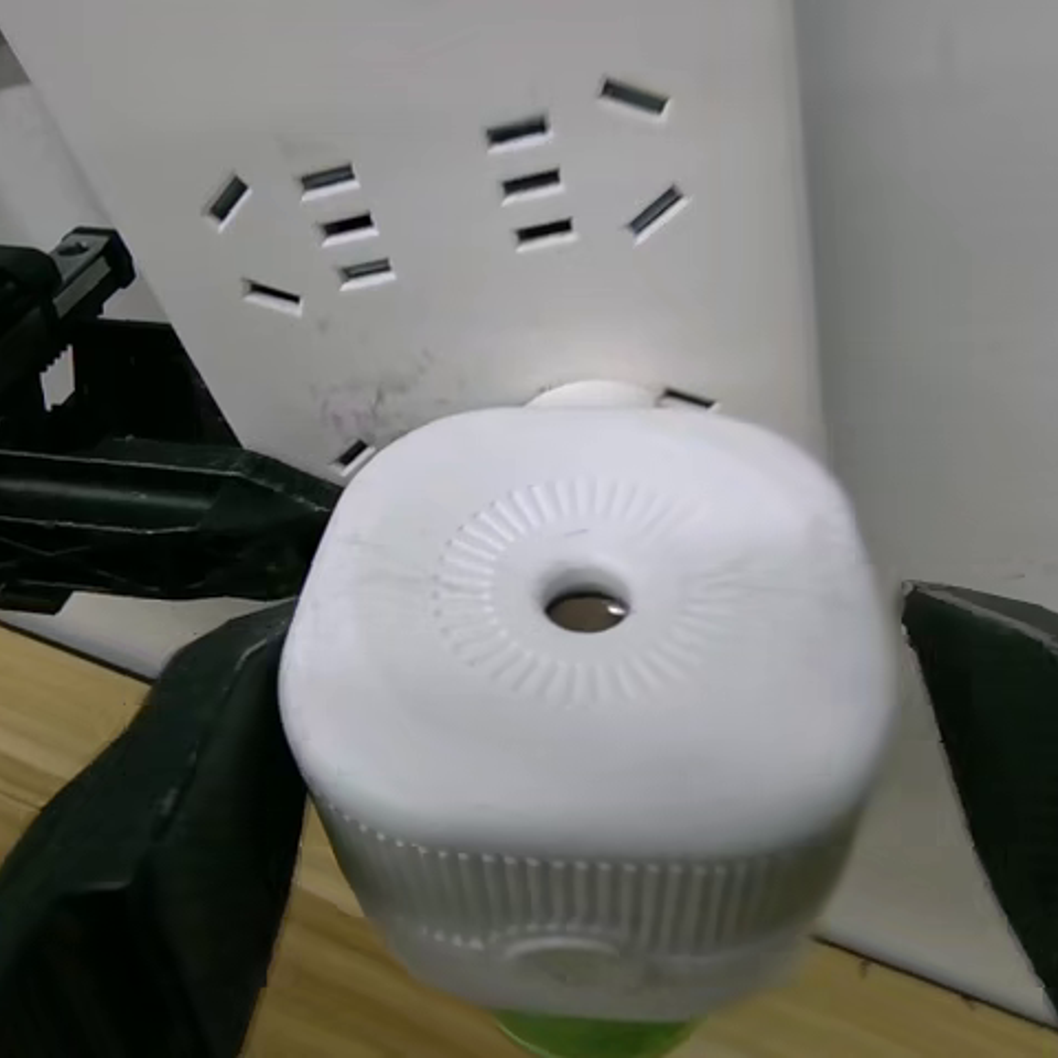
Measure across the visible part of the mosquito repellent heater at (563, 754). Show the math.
Actual span ~ 6.4 cm
Opposite edges: (476, 1003), (685, 412)
Span in the image = sqrt((685 - 476)**2 + (1003 - 412)**2) = 627 px
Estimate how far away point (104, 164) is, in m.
0.10
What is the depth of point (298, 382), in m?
0.12
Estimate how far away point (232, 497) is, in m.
0.13
